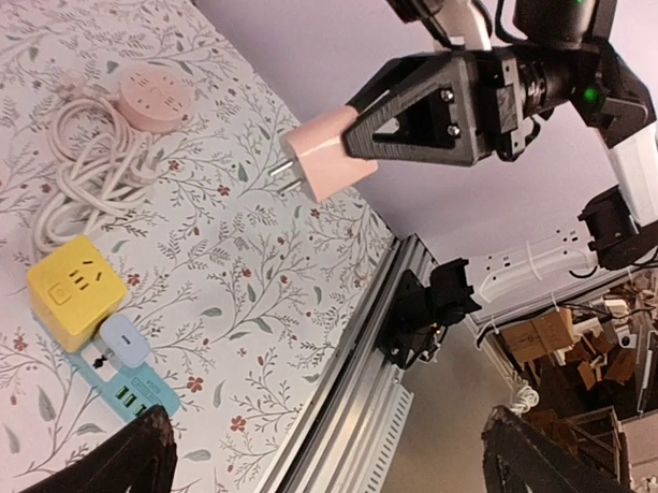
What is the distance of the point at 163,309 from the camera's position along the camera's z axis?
0.347 meters

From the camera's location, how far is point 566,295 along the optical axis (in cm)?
69.3

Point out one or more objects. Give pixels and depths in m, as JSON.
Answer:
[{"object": "small white adapter", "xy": [127, 342], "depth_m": 0.244}, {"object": "plug", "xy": [322, 162], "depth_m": 0.190}]

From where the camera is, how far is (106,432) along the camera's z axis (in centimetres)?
25.5

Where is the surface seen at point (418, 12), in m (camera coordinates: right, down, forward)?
(0.051, -0.133, 0.175)

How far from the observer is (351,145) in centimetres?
18.9

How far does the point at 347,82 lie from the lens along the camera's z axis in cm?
65.3

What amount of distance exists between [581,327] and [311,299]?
76.8 cm

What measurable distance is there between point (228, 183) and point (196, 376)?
25.8 cm

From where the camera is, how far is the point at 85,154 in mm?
307

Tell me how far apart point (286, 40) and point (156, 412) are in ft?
2.371

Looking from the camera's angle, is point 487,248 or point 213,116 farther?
point 487,248

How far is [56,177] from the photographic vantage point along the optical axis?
30.9 centimetres

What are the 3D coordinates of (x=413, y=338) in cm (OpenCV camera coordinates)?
(14.4, 15.6, 59.6)

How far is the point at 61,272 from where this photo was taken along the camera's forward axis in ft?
0.695

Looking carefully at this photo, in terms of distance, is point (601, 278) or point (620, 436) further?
point (620, 436)

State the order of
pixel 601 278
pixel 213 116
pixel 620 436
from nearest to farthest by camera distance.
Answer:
pixel 213 116 < pixel 601 278 < pixel 620 436

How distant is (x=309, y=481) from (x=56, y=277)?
1.129 feet
